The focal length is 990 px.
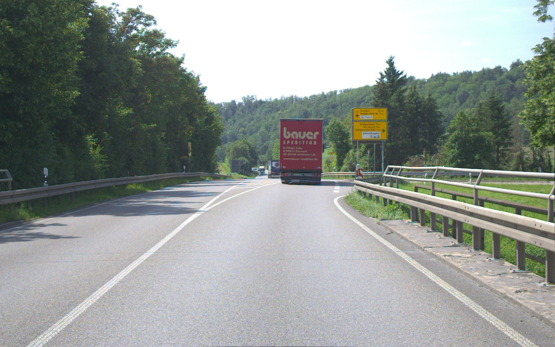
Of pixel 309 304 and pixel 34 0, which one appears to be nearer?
pixel 309 304

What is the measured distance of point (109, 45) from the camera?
4393 centimetres

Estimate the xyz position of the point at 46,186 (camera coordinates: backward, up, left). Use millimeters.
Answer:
(-32947, -540, 7635)

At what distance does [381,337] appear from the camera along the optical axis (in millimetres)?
8491

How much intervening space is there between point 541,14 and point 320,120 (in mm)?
16398

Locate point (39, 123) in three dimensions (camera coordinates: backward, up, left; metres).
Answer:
(-32.57, 1.51, 7.76)

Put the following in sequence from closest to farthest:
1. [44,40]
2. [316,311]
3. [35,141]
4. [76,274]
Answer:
[316,311], [76,274], [44,40], [35,141]

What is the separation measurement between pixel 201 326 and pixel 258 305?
4.44 feet

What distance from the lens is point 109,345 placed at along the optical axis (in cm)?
803

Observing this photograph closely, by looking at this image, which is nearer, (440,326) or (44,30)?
(440,326)

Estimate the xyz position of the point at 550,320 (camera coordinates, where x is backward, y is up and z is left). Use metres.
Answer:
(-9.02, -1.36, -2.51)

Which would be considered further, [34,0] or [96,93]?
[96,93]

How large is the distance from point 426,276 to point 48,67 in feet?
70.1

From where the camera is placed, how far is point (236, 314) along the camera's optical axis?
964cm

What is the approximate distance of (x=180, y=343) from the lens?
8222 millimetres

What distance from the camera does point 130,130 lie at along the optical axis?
5512cm

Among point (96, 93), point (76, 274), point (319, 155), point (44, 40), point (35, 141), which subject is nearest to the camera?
point (76, 274)

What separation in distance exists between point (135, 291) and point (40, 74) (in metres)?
22.6

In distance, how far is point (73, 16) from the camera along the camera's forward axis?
32.0m

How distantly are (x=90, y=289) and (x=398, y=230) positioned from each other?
9.95 meters

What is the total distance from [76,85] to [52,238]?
18426mm

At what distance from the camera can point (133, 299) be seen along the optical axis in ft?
35.1

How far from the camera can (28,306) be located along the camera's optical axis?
10094 millimetres
